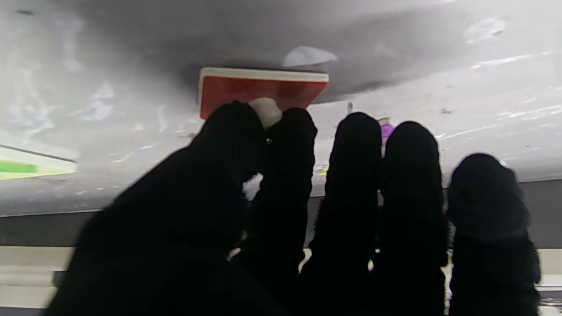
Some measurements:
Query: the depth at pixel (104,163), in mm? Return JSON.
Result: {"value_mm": 239}
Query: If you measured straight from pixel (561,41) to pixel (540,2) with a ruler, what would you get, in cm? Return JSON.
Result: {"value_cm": 2.8}
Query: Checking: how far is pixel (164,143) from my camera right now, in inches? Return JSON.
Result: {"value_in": 7.6}
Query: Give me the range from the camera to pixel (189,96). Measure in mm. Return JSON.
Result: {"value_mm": 129}
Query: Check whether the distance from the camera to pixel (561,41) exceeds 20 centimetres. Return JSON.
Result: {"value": false}
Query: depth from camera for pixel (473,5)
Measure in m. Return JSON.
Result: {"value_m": 0.078}
